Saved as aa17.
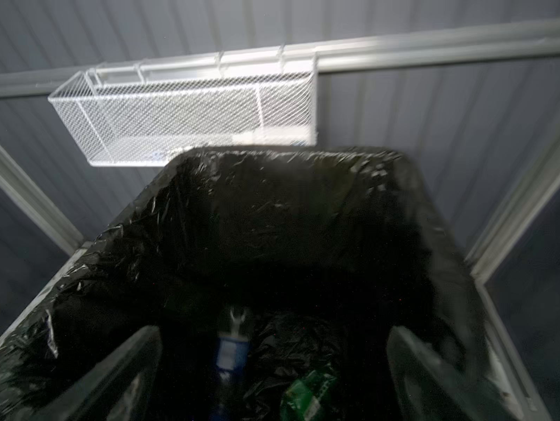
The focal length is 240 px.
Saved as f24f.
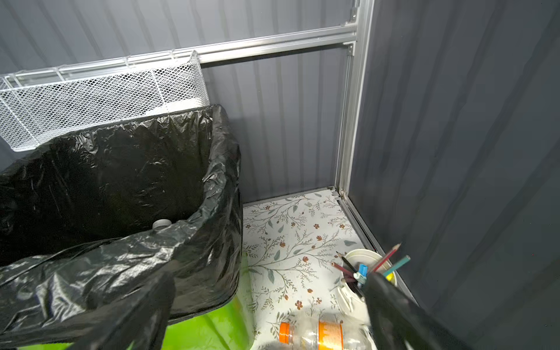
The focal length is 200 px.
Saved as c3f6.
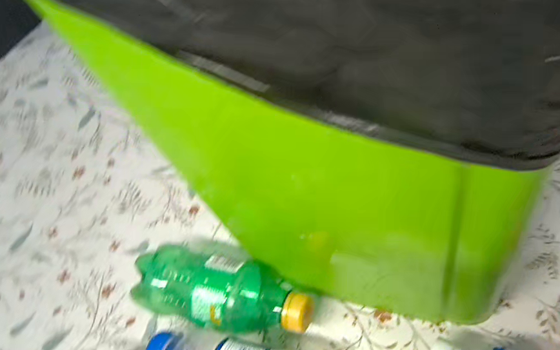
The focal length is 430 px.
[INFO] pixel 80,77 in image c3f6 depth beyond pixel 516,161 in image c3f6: 55.0 centimetres
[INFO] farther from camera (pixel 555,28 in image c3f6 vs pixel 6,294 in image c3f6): Pixel 6,294 in image c3f6
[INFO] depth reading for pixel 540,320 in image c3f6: 32.5 centimetres
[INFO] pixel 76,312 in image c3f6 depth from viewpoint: 47.6 centimetres
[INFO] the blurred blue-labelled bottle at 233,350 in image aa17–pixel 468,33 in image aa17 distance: 58.9 centimetres
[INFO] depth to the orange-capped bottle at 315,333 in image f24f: 35.0 centimetres
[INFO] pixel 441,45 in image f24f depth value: 29.4 centimetres
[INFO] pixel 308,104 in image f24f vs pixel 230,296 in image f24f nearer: Pixel 230,296 in image f24f
